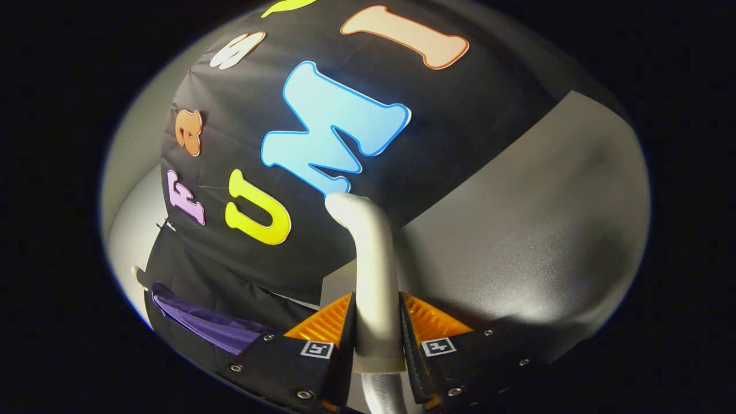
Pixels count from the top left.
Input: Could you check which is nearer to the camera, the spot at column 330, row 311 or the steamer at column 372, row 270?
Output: spot at column 330, row 311
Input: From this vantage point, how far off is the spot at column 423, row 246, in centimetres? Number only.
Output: 17.8
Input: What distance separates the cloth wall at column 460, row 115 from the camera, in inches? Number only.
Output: 13.4
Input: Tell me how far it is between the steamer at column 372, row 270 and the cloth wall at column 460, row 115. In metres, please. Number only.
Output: 0.418
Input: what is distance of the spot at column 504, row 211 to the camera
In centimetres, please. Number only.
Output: 11.8
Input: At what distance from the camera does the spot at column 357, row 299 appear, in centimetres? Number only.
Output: 12.4
